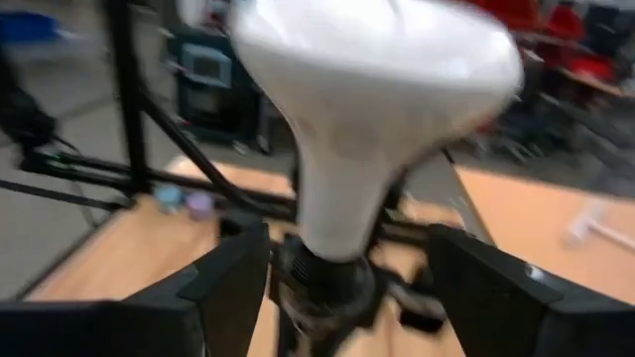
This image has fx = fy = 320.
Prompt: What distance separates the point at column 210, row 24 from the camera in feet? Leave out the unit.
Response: 7.6

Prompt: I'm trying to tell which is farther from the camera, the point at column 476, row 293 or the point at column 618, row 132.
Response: point at column 618, row 132

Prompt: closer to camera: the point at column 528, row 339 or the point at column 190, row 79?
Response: point at column 528, row 339

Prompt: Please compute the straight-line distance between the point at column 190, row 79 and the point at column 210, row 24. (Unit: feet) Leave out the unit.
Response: 1.4

